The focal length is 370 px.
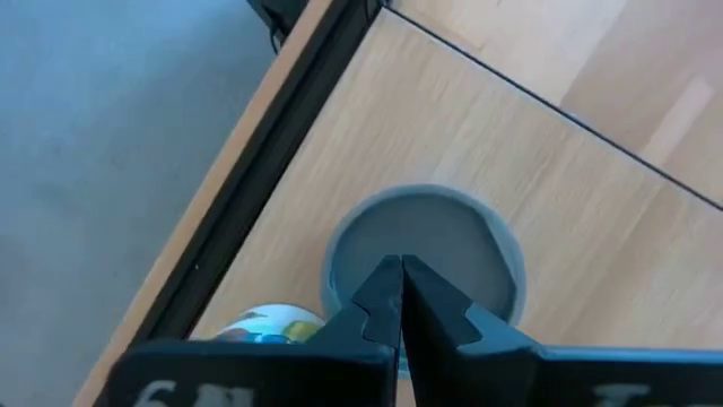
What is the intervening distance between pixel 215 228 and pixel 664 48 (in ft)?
0.785

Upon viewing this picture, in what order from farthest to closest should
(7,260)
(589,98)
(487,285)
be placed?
(7,260) → (589,98) → (487,285)

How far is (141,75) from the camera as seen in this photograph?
1032mm

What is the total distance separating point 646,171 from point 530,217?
47 mm

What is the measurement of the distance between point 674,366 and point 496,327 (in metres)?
0.031

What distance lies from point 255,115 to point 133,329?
0.424 feet

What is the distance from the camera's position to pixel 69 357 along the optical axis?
1107mm

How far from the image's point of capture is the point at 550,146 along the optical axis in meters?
0.141

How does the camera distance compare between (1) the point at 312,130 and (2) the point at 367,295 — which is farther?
(1) the point at 312,130

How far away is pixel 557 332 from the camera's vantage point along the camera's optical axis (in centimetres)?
14.5

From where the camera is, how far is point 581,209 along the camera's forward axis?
142 mm

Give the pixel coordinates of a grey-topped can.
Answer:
(424, 254)

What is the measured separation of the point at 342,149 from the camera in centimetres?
14.7

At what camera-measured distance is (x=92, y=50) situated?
1040 mm

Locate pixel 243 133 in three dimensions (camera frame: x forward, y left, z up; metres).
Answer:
(0.184, 0.061, 0.037)

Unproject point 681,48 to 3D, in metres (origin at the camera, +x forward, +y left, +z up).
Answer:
(0.178, -0.155, 0.078)

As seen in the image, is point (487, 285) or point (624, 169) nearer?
point (487, 285)

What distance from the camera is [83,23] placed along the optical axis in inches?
40.86
